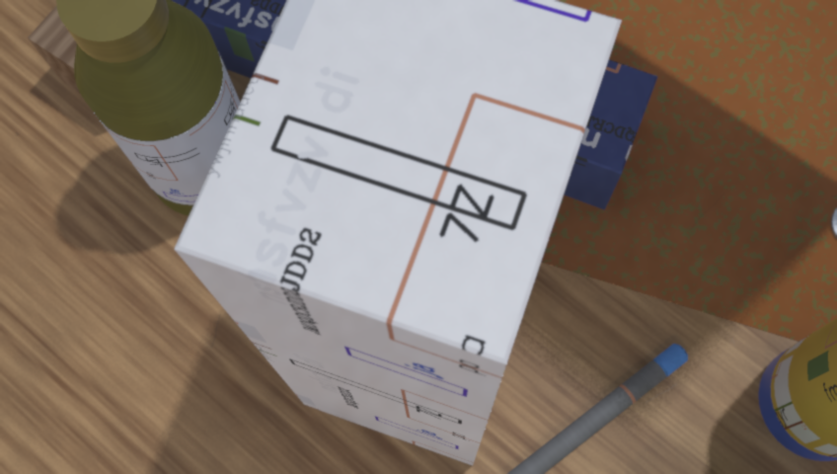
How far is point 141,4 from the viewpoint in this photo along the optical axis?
294 millimetres

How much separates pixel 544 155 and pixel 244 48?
232 mm

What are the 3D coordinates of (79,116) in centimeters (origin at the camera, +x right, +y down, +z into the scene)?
(-14.5, -5.2, 42.6)

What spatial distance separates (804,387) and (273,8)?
241 mm

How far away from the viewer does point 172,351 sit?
1.290ft

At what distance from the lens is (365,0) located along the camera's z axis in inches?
8.32

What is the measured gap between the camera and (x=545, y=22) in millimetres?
209

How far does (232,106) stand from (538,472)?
17.5cm

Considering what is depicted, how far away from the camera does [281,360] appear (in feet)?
0.957

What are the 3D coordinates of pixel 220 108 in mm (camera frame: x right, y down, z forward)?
(-69, -45, 347)

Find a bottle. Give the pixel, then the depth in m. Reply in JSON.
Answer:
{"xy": [154, 88], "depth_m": 0.315}

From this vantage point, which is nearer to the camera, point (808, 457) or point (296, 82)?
point (296, 82)

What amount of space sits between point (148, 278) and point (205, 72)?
0.111 metres

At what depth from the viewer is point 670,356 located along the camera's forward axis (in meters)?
0.380

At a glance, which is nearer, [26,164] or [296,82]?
[296,82]

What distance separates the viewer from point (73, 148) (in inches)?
16.59

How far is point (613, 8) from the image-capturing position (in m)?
0.437

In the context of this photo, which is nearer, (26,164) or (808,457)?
(808,457)
